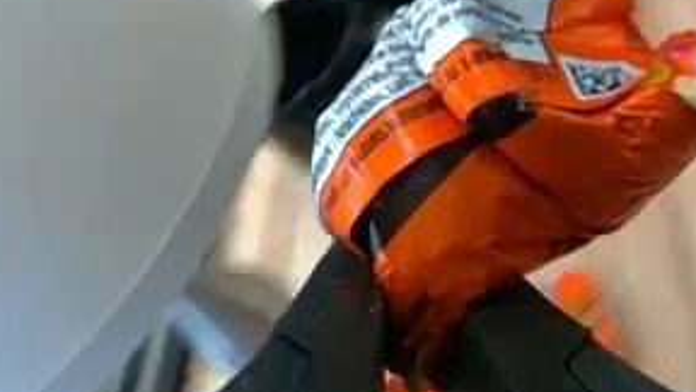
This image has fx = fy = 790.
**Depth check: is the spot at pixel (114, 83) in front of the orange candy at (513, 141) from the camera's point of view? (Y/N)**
N

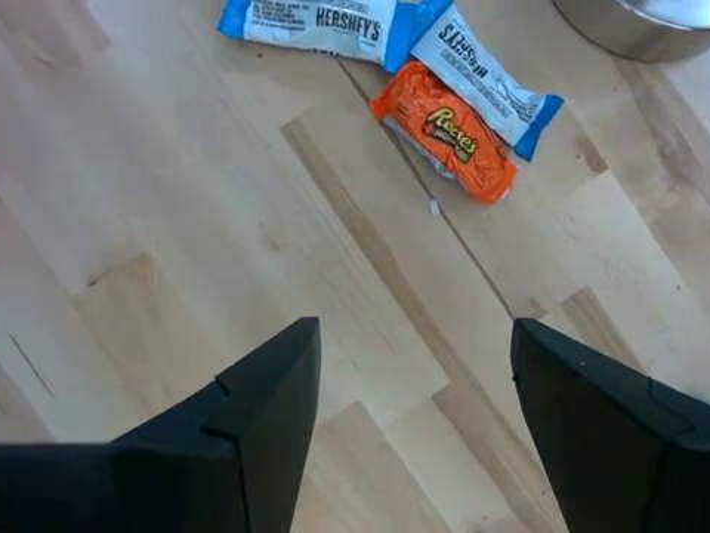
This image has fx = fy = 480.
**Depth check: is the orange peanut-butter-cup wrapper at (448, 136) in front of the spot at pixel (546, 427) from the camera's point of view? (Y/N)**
N

